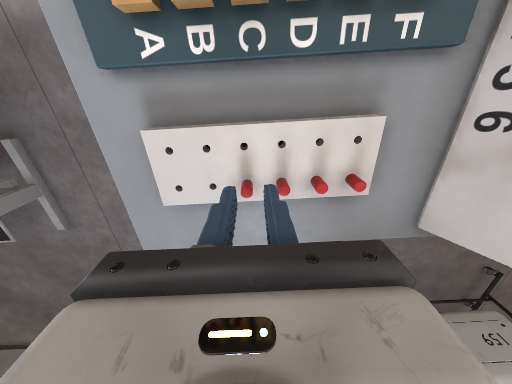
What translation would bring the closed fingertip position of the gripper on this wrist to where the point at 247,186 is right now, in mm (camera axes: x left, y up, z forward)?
(3, 8, 18)

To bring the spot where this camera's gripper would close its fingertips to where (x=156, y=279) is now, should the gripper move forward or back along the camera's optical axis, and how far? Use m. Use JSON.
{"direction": "back", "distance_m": 0.100}

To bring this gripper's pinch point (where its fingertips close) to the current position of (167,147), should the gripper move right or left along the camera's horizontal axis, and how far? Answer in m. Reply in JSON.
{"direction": "left", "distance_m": 0.081}

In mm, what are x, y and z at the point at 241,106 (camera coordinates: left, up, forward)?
(14, 82, 182)

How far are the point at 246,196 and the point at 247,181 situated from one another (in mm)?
17

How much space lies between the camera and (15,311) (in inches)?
66.66

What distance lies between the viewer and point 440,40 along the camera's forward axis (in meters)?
0.15

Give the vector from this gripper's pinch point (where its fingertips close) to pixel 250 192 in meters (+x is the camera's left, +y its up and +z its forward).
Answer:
(0.000, 0.002, 0.017)

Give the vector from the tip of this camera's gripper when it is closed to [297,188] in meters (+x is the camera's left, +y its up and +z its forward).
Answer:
(-0.049, 0.007, 0.038)

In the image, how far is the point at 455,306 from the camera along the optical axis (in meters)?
1.73

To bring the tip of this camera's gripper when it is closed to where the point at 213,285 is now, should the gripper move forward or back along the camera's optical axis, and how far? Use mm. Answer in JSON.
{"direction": "back", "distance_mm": 103}

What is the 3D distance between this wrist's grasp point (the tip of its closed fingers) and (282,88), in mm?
104

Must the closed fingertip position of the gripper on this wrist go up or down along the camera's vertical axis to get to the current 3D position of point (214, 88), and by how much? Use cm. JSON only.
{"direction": "up", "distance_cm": 9.8}

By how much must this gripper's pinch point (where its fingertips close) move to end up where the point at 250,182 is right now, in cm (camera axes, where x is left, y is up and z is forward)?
(0.1, 1.3, 2.9)

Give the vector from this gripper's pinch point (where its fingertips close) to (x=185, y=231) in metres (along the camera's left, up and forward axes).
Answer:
(0.087, -0.049, 0.084)

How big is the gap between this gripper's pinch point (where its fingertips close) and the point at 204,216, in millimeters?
99

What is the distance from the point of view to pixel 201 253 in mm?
74

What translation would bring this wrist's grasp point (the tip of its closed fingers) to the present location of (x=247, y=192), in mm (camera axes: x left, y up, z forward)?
(3, 2, 17)
